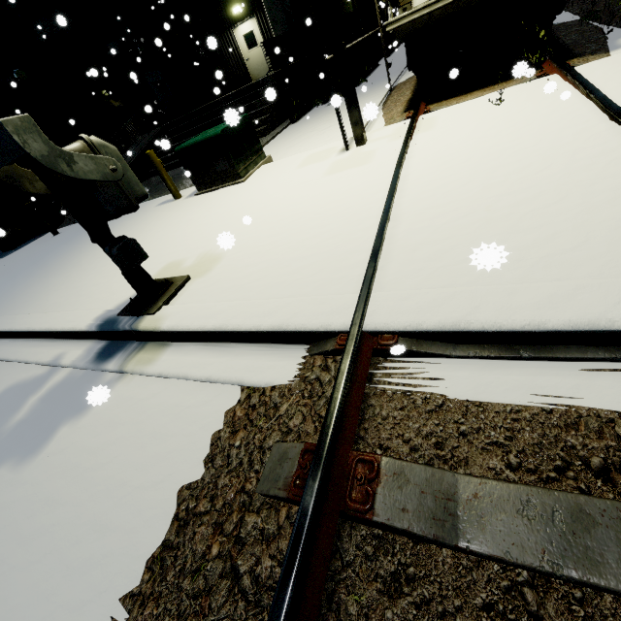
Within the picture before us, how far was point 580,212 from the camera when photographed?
2264mm

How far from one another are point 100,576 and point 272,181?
574cm

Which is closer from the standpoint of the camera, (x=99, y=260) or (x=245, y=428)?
(x=245, y=428)

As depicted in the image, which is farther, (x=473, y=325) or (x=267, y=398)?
(x=267, y=398)

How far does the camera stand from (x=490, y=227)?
98.9 inches

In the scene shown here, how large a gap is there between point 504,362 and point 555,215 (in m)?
1.34

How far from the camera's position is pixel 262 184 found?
600 centimetres

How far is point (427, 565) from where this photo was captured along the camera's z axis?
1.30 m

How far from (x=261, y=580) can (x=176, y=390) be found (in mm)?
1761

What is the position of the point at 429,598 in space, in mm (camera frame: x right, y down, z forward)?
(470, 1137, 1228)

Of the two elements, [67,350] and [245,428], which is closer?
[245,428]

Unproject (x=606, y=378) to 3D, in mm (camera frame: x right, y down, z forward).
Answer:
(1504, 347, 1575)

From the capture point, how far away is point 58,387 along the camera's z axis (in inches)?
142

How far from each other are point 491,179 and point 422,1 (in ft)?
14.9

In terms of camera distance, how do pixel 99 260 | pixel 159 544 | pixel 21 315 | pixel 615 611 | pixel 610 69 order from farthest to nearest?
1. pixel 99 260
2. pixel 21 315
3. pixel 610 69
4. pixel 159 544
5. pixel 615 611

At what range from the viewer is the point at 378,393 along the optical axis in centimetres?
197

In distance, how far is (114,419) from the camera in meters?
2.82

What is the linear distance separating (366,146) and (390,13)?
3691 centimetres

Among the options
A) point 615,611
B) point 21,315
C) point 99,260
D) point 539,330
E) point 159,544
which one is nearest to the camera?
point 615,611

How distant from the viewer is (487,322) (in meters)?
1.82

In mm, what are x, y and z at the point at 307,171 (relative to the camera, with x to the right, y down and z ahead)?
(-61, -2515, 5609)

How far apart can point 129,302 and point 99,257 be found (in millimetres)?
3420

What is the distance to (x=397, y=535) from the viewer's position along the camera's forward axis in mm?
1408
